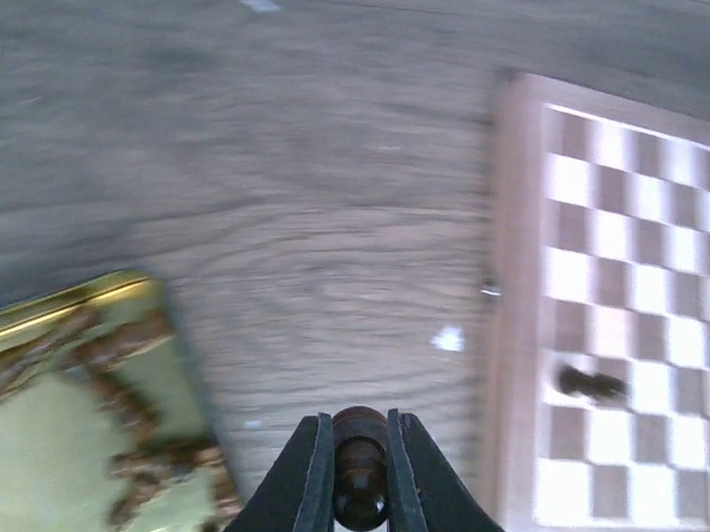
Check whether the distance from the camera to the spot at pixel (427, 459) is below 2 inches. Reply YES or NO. NO
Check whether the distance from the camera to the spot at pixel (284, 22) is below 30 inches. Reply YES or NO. YES
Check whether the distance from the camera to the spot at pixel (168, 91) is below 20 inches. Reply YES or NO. YES
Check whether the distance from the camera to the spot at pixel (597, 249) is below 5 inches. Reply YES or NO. NO
